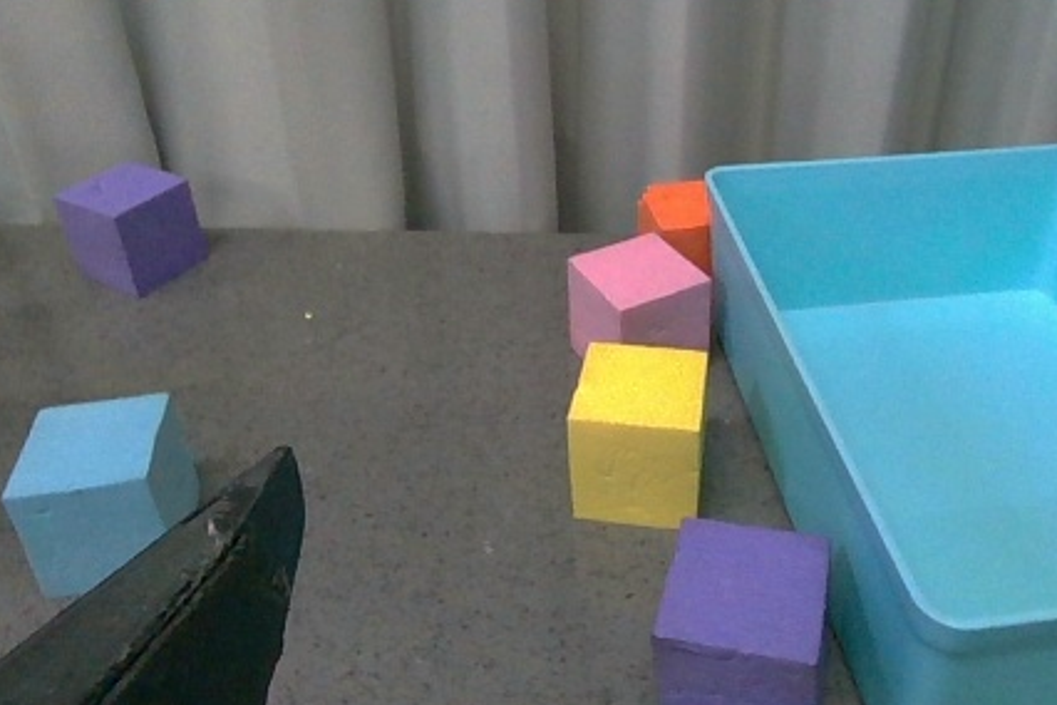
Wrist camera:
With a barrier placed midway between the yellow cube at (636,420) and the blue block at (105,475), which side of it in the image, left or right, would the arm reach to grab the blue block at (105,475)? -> left
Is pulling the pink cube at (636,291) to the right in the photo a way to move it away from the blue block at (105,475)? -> yes
